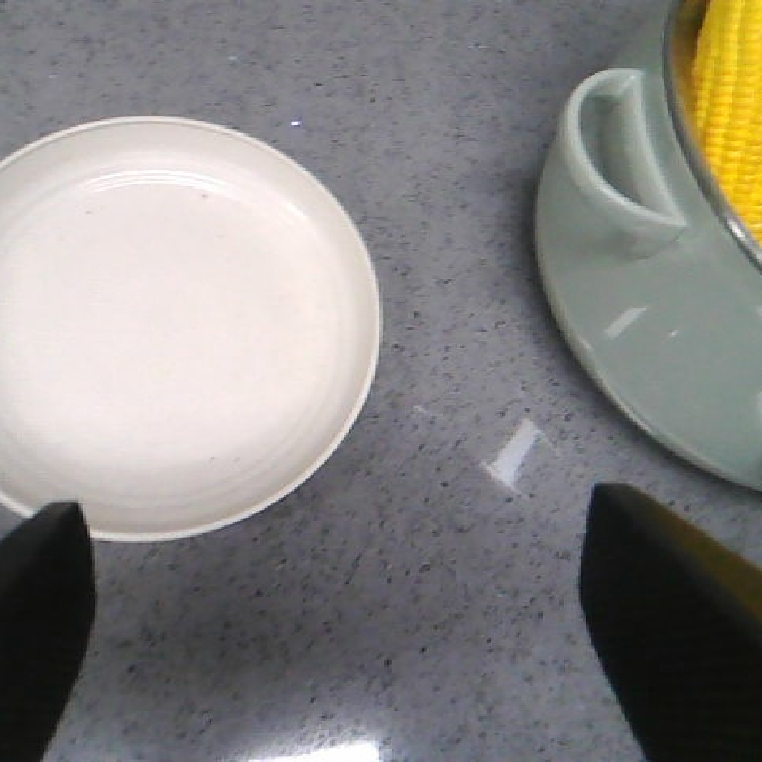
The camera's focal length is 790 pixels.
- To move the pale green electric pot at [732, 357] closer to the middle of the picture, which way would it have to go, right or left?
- Left
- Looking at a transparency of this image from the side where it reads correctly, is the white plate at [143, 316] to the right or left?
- Left
